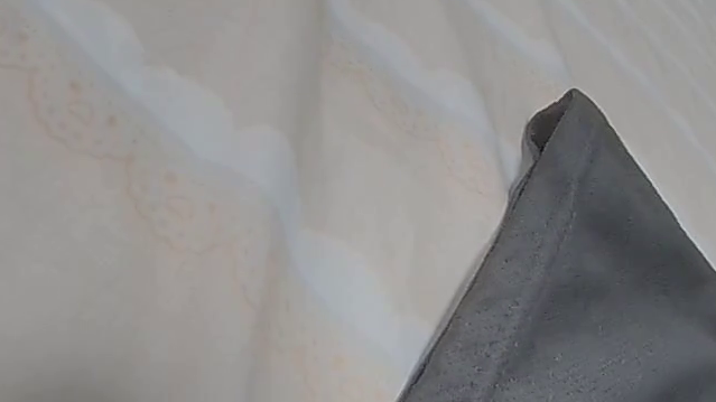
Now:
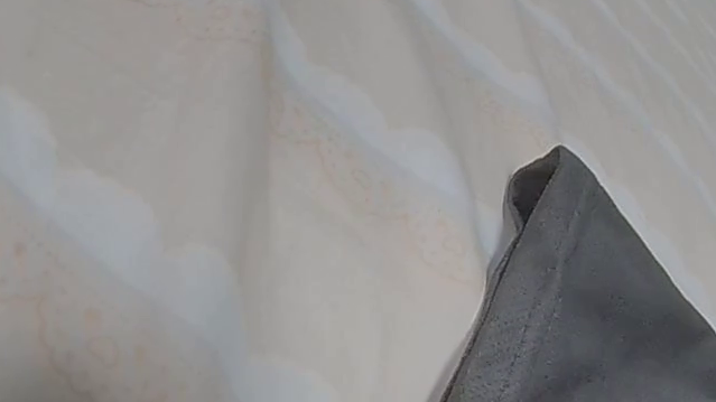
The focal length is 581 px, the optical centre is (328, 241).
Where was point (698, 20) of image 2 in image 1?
[713, 20]
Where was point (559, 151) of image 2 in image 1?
[572, 93]
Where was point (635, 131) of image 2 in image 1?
[647, 104]
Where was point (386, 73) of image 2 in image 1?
[419, 25]
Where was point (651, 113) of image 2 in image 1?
[663, 91]
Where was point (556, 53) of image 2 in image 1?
[572, 29]
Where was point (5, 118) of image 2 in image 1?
[100, 22]
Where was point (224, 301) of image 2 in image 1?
[283, 180]
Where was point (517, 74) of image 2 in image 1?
[536, 41]
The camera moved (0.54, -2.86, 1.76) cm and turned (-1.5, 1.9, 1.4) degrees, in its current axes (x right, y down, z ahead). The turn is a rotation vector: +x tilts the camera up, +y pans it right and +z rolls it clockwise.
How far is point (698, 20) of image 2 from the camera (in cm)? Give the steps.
In image 1: (713, 20)
Lens distortion: too large to triangulate
Depth ≈ 44.6 cm
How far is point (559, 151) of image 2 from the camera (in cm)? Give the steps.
In image 1: (572, 93)
Lens distortion: too large to triangulate
Depth ≈ 17.8 cm
